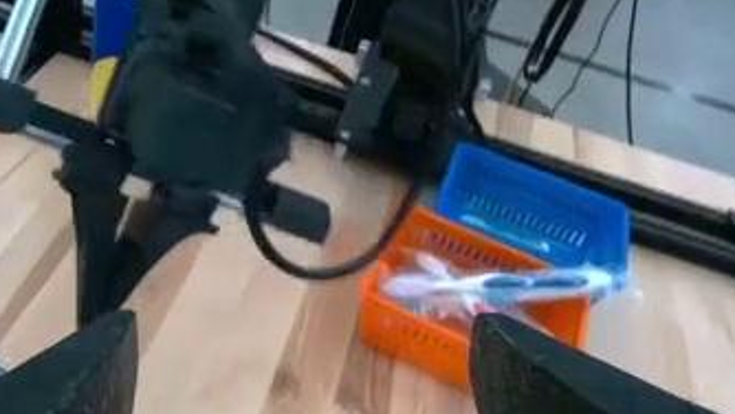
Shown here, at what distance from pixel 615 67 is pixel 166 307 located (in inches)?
112.00

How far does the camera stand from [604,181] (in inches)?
29.53

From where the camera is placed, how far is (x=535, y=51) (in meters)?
1.519

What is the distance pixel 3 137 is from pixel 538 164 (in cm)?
50.4

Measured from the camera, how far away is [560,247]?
0.656 meters

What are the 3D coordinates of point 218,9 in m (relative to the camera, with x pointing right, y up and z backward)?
(-0.062, 0.081, -0.290)

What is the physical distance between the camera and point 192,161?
25.4 cm

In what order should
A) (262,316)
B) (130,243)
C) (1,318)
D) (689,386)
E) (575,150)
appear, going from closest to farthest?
(130,243)
(1,318)
(262,316)
(689,386)
(575,150)

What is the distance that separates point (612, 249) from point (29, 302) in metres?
0.455

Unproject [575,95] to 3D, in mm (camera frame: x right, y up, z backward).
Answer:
(738, 405, -2797)

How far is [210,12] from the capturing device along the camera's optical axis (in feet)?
0.945

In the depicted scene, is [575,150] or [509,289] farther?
[575,150]

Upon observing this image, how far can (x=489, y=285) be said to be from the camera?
52.3 cm

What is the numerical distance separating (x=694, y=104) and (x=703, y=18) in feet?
2.909

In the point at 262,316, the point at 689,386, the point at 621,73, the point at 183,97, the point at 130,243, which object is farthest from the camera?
the point at 621,73

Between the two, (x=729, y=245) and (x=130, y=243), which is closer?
(x=130, y=243)

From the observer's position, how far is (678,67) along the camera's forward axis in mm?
3193

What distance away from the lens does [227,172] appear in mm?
261

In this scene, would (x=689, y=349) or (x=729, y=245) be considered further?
(x=729, y=245)

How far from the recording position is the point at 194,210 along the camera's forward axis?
300 mm

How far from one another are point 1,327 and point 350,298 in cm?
25.6

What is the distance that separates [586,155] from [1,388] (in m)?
0.777

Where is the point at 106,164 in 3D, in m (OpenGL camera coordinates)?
(-0.109, 0.018, -0.287)
